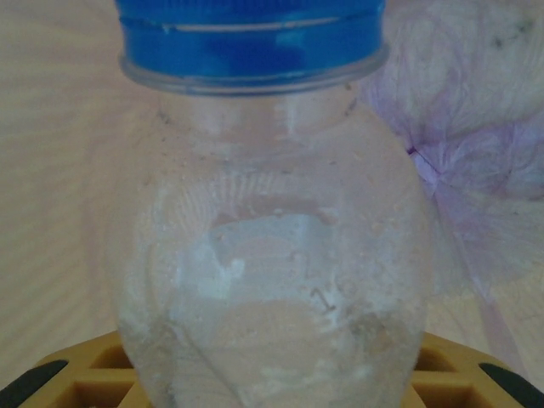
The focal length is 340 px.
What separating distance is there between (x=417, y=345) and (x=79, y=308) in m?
0.313

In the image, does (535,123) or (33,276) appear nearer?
(535,123)

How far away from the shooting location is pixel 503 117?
0.192 m

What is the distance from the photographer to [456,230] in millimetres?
222

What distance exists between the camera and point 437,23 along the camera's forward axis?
0.588 ft

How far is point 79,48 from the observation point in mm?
214

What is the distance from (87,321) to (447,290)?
0.305m

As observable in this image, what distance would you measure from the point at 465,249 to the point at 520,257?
0.117 feet

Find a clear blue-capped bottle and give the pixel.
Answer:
(272, 255)

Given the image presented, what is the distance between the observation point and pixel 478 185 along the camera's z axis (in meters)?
0.209

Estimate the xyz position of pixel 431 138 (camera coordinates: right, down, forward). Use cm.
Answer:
(9.8, -3.9, 20.3)

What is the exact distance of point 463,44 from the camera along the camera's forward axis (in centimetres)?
18.2

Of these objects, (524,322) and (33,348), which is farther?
(33,348)

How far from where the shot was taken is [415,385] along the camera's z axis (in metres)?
0.057

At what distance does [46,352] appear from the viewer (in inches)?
12.15

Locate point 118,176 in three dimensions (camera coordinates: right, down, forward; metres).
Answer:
(-0.110, -0.019, 0.243)

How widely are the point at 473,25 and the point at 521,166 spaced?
88mm
